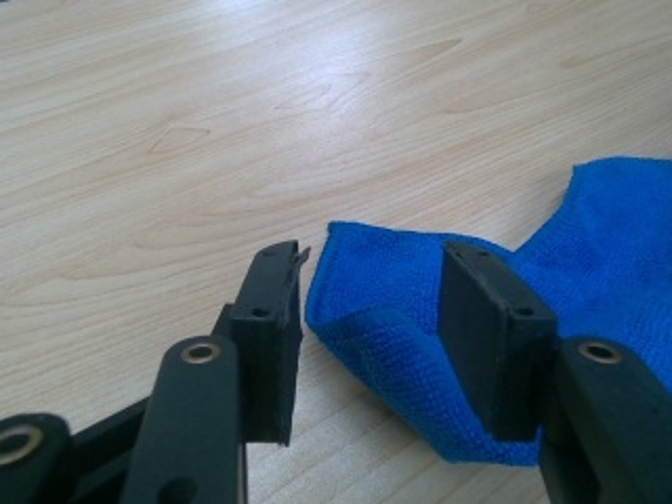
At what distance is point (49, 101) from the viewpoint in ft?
0.784

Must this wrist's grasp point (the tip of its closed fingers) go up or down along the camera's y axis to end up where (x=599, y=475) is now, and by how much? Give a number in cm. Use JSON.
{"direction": "down", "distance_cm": 1.9}

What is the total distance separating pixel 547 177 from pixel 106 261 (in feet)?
0.671

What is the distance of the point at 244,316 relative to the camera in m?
0.074

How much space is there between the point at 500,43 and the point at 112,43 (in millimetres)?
241

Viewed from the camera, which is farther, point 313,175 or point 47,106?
point 47,106

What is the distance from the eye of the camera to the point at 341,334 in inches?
5.44

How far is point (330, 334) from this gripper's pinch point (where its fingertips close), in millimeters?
40

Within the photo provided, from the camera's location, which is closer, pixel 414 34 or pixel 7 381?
pixel 7 381

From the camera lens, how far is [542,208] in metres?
0.211

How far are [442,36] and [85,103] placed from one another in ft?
0.709

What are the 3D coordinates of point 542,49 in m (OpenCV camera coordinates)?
(0.129, -0.127, 0.287)

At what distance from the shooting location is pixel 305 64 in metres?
0.267

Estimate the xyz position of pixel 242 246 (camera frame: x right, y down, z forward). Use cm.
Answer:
(-4.0, -0.2, 19.1)

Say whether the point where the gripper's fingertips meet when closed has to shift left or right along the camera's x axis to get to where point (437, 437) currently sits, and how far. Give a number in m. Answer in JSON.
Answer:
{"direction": "right", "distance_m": 0.023}

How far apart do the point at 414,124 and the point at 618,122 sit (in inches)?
4.42

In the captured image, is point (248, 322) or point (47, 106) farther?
point (47, 106)

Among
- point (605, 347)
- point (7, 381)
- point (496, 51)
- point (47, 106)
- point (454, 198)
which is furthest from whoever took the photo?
point (496, 51)

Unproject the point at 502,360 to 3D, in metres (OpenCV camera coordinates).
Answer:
(0.027, 0.017, 0.074)

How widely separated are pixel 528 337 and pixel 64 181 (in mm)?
212

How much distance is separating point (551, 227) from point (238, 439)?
175 mm

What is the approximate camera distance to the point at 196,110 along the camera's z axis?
9.43 inches

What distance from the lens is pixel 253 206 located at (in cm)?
20.4

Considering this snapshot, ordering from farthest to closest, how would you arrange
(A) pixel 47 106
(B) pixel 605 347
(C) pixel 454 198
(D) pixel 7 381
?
(A) pixel 47 106
(C) pixel 454 198
(D) pixel 7 381
(B) pixel 605 347

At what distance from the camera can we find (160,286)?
7.04 inches

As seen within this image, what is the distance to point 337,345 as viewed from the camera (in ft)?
0.480

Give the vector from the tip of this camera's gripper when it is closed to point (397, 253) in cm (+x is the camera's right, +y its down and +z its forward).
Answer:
(1.8, -0.7, 7.1)
